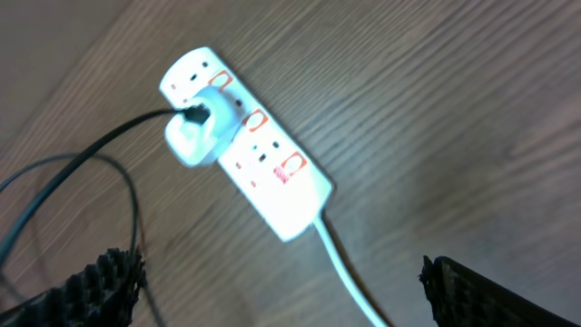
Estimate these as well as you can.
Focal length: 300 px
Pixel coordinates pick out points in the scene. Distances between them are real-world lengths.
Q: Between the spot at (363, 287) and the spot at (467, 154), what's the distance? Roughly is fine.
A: ~6in
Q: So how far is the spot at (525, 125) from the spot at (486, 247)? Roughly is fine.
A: ~4in
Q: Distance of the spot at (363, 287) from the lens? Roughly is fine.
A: ~11in
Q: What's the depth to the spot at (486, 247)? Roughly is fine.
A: ~9in
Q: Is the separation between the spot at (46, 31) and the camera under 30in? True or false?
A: True
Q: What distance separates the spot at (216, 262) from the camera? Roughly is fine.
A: ~12in
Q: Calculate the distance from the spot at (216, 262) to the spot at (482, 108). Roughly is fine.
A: ~11in
